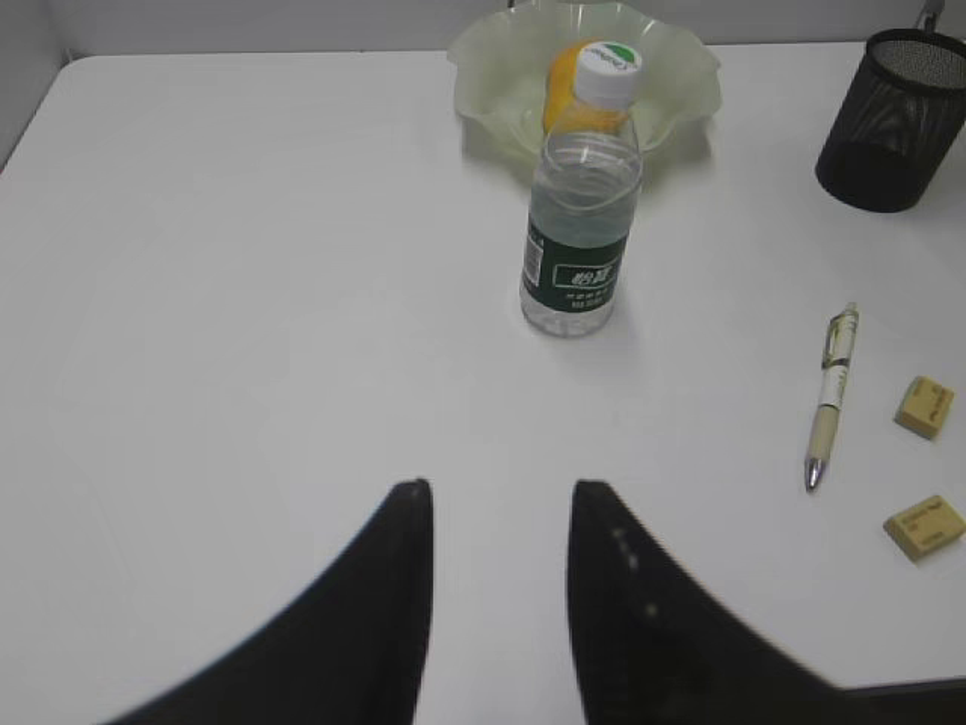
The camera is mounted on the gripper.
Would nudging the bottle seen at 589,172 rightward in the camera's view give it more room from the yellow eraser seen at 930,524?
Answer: No
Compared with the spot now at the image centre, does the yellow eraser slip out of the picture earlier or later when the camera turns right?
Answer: Later
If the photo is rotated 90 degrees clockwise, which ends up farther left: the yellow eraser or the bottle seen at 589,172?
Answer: The yellow eraser
